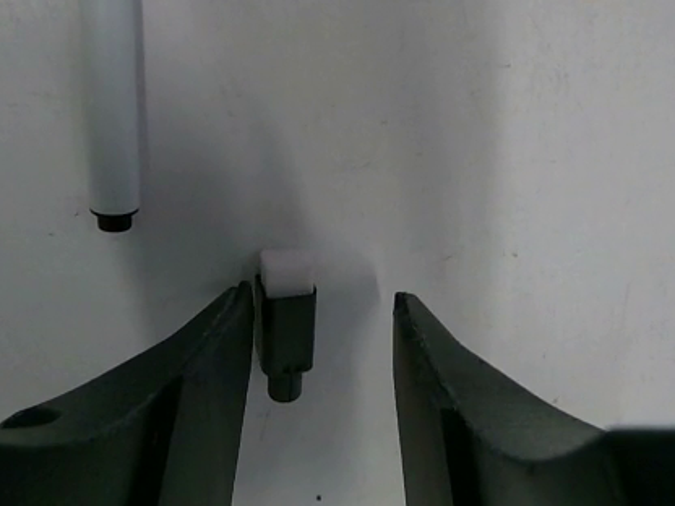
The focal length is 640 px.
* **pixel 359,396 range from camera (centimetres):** 18.4
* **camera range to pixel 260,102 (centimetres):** 13.4
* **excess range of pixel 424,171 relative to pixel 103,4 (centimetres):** 4.0
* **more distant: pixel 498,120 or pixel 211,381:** pixel 498,120
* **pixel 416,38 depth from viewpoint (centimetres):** 13.6
